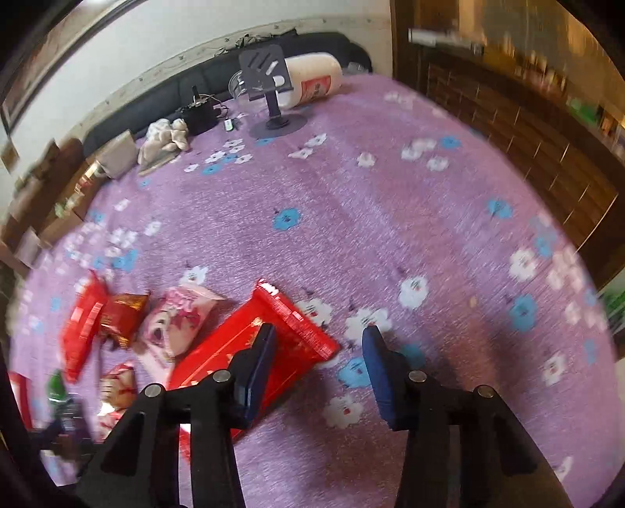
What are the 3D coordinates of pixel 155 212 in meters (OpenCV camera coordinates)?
(-0.183, -0.063, 0.219)

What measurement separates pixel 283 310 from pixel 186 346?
6.9 cm

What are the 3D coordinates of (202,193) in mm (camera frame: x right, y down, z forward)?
(-123, -80, 224)

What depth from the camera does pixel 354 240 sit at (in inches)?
6.50

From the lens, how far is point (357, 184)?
194 mm

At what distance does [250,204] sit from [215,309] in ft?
0.325

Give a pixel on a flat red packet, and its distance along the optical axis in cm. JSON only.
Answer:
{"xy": [224, 342], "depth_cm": 12.4}

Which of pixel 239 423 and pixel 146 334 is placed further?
pixel 146 334

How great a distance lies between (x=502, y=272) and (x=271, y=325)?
150 millimetres

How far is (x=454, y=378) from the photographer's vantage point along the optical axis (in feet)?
0.352

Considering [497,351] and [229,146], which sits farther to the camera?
[229,146]

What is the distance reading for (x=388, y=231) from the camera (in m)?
0.162

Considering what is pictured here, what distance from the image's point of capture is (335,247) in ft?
0.542

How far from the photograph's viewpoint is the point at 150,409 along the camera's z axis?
52 mm

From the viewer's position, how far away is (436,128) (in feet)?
0.736

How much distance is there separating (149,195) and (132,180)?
0.361 feet

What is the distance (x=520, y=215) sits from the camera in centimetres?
14.7

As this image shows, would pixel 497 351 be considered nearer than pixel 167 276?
Yes
